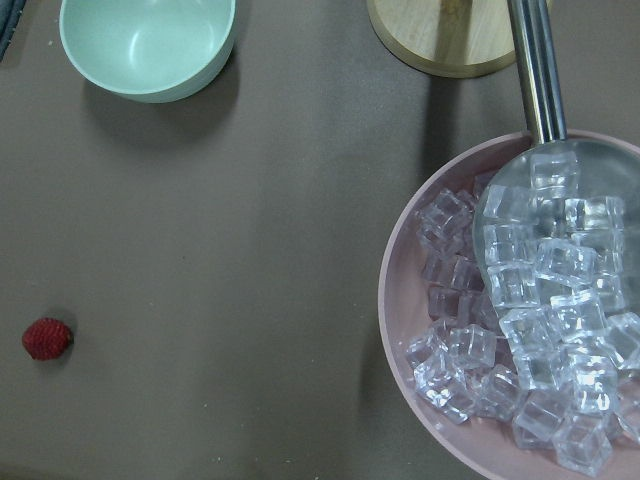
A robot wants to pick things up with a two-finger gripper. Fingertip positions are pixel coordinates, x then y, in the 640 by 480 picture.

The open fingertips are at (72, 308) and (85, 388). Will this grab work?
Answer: No

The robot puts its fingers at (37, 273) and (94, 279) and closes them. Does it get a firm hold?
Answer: No

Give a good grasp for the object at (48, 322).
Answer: [[17, 349], [95, 331]]

